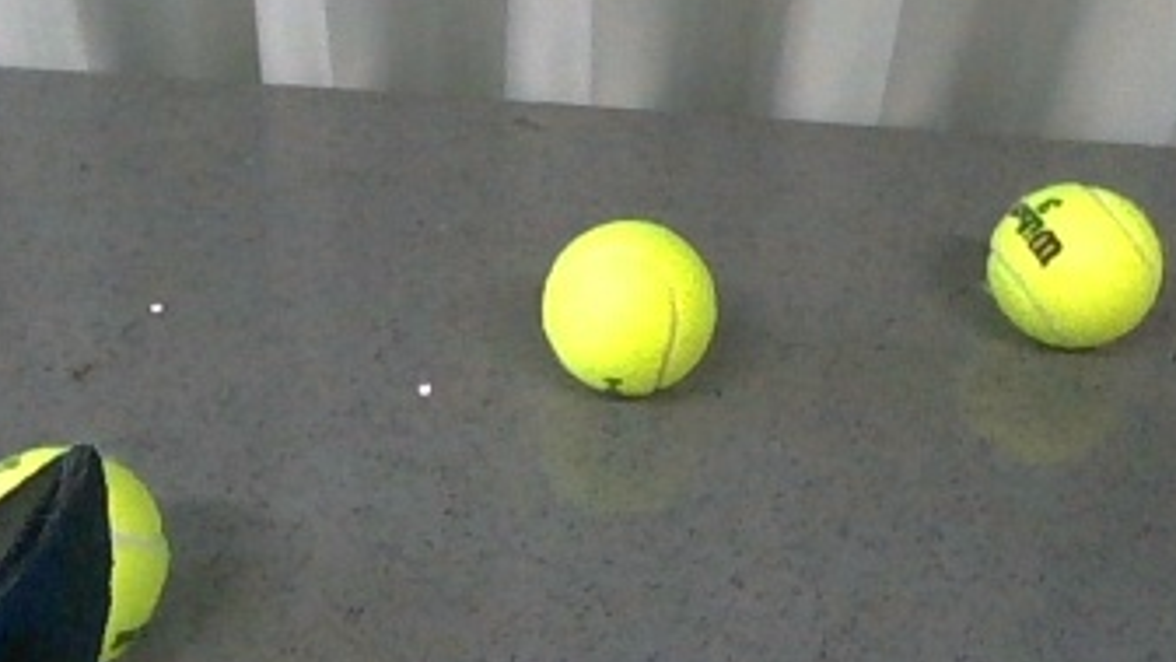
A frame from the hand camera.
The width across the tennis ball @ x=631, y=285 works out to 6.6 centimeters.
